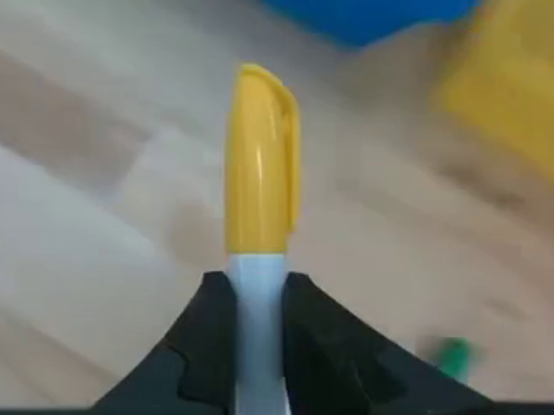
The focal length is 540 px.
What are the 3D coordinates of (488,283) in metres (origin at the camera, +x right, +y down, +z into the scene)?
(0.075, 0.027, 0.206)

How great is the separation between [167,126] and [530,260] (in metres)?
0.141

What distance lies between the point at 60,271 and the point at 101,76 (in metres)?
0.068

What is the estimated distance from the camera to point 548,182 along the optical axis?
0.219 m

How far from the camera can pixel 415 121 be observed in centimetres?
20.8

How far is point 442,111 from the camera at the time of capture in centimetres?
21.1

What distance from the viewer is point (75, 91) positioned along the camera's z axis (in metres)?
0.175

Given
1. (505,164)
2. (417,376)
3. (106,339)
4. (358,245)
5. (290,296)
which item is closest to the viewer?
(417,376)

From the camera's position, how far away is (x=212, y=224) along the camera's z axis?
0.596 ft

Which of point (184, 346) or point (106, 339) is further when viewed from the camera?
point (106, 339)

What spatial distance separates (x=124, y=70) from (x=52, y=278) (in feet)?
0.246

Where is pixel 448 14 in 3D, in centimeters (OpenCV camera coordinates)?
(4.5, -5.2, 14.9)

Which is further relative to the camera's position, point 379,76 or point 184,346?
point 379,76

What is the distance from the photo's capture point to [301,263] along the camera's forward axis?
0.617 feet

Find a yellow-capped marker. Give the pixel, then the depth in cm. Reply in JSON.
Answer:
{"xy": [257, 215], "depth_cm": 10.1}

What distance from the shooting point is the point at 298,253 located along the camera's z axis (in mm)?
188

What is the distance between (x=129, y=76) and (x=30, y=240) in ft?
0.213

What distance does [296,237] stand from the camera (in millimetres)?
189
